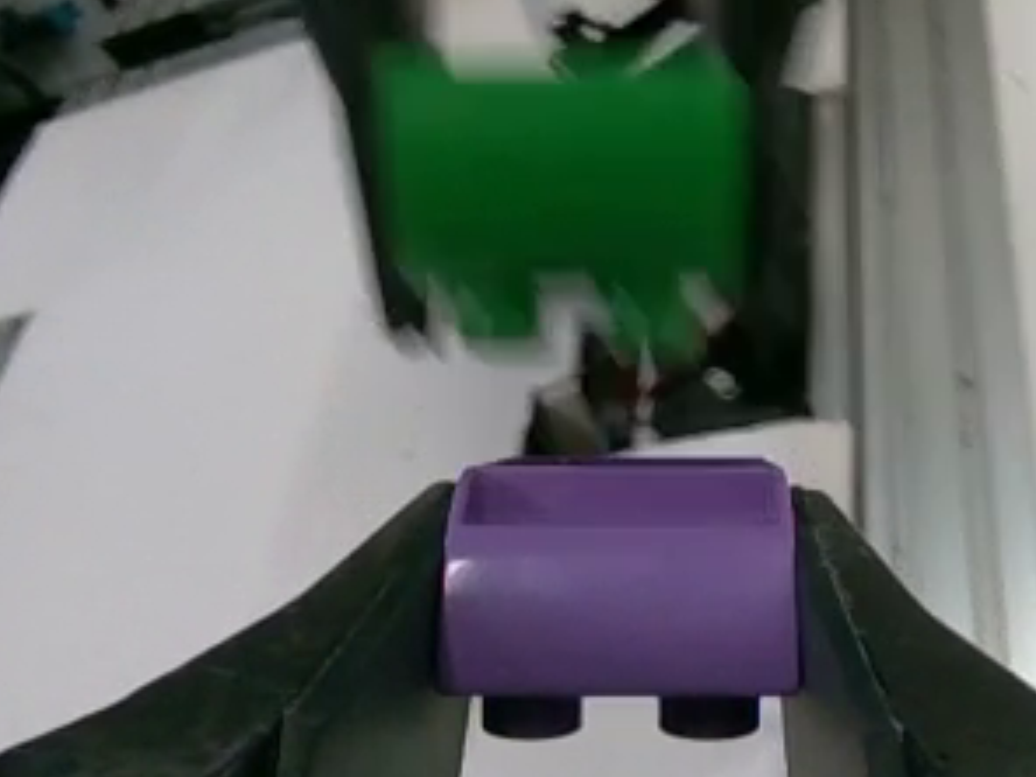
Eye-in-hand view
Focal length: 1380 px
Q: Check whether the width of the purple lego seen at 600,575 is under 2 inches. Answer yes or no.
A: yes
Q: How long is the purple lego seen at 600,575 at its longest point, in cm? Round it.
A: 3 centimetres
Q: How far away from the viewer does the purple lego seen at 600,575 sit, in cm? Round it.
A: 12 centimetres
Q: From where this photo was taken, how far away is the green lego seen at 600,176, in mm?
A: 127 millimetres
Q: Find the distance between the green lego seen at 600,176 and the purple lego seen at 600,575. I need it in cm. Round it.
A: 4 centimetres
